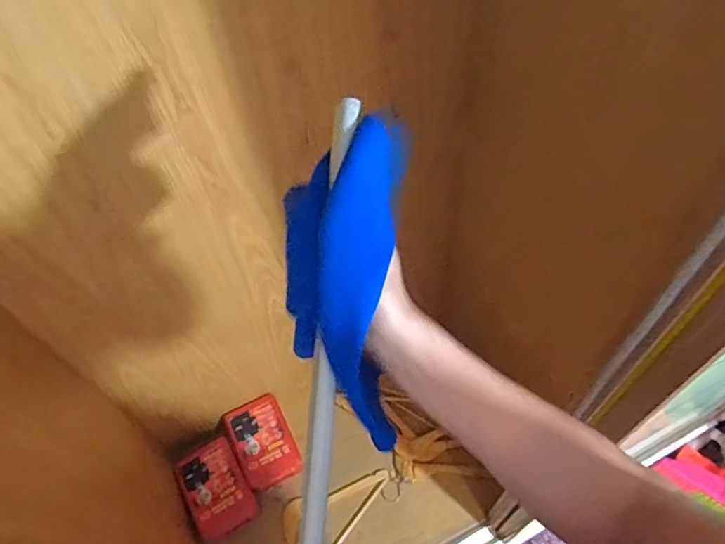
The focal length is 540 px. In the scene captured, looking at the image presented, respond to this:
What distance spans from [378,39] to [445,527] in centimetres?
104.6

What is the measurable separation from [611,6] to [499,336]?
722mm

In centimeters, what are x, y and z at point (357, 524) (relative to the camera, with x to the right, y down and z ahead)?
(-1.1, 59.2, 125.8)

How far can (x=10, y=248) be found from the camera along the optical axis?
2.346 feet

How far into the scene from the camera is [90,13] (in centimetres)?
55.4

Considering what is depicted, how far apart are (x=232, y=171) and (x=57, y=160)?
23.1cm

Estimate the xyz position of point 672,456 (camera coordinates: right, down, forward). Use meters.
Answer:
(0.756, 0.450, 1.308)

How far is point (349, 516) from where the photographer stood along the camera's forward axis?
1.282 meters

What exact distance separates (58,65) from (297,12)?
0.275m

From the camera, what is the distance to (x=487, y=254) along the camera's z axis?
110.8 centimetres

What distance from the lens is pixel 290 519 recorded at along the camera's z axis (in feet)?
4.094

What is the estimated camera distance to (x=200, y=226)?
854 millimetres

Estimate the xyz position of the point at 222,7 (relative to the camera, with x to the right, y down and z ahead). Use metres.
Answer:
(-0.159, -0.301, 0.610)

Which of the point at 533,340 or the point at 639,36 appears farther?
the point at 533,340

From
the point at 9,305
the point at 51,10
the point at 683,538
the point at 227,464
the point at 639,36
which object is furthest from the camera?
the point at 227,464

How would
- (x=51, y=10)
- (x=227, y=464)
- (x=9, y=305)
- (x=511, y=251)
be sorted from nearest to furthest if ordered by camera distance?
1. (x=51, y=10)
2. (x=9, y=305)
3. (x=511, y=251)
4. (x=227, y=464)

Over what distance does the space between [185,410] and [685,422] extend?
47.35 inches

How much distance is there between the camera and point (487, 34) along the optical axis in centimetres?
77.7

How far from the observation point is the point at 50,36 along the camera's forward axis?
1.826ft

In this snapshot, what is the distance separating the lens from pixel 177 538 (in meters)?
1.074

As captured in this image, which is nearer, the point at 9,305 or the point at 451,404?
the point at 451,404

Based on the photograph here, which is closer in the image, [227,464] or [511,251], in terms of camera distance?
[511,251]

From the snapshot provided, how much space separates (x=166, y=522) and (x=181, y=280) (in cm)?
49.3
